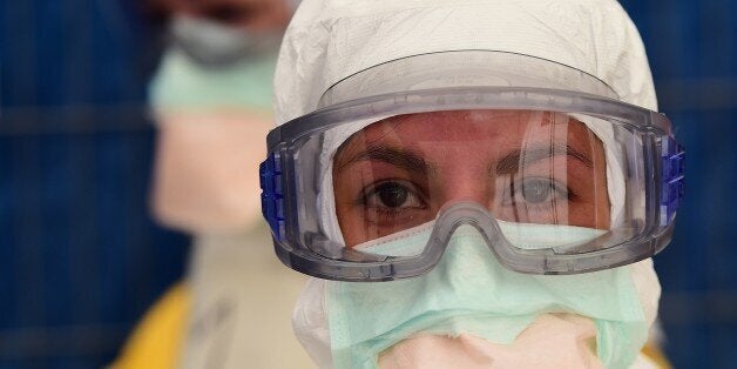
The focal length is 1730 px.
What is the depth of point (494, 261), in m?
0.699
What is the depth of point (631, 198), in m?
0.711
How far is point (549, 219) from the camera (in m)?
0.703
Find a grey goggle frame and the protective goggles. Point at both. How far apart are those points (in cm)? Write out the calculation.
Grey goggle frame: pixel (465, 213), depth ≈ 68.7 cm
Protective goggles: pixel (468, 170), depth ≈ 69.7 cm
Offset across the image ≈ 1.7 cm
Depth offset = 69.7 - 68.7 = 1.0 cm
Straight-line distance = √(offset across the image² + depth offset²) = √(1.7² + 1.0²) = 2.0 cm
